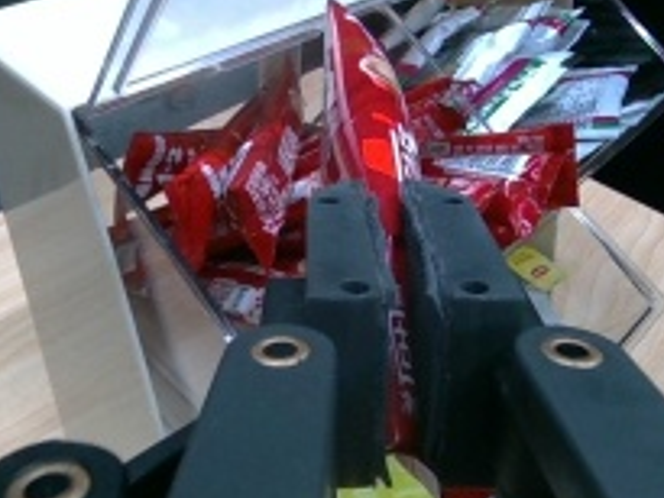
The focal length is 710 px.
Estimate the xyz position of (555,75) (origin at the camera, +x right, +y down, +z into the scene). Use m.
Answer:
(0.088, -0.069, 0.276)

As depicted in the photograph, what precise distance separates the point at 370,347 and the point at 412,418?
1.6cm

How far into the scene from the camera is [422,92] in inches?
9.06

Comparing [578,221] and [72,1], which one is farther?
[578,221]

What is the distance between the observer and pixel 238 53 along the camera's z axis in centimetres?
18.7

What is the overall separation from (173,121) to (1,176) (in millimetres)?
68

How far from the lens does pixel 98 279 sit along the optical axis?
0.671 ft

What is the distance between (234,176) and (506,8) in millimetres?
189

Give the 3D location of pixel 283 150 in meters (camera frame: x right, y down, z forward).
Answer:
(-0.014, -0.029, 0.204)

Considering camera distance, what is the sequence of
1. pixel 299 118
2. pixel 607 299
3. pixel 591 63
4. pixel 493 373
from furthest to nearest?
pixel 607 299, pixel 591 63, pixel 299 118, pixel 493 373

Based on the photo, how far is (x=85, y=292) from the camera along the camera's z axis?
219 millimetres

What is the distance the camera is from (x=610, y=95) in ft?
0.963

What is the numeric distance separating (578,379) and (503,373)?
11 millimetres

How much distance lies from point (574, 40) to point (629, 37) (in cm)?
3.1

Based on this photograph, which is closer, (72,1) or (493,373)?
(493,373)

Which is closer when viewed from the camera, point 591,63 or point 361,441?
point 361,441

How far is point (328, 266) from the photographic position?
83mm

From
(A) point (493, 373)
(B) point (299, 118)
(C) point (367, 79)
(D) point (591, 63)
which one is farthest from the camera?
(D) point (591, 63)

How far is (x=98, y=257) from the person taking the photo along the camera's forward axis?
0.197 meters

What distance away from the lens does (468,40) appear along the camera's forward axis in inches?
11.67

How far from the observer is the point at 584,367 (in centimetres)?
7.0

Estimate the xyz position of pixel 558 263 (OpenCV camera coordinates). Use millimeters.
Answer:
(129, 8, 404)

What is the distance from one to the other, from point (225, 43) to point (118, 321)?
0.087 m
